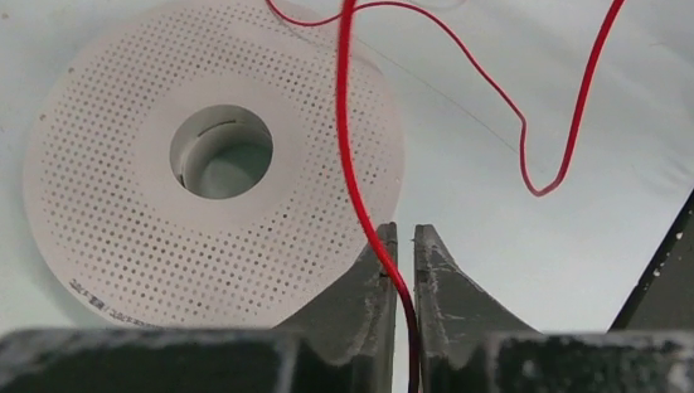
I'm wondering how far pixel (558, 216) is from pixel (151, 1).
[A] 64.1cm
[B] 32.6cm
B
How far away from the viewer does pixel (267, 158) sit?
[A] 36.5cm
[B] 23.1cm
A
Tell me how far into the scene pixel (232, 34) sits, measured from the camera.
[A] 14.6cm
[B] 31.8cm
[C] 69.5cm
B
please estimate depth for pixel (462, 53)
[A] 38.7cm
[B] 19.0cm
A
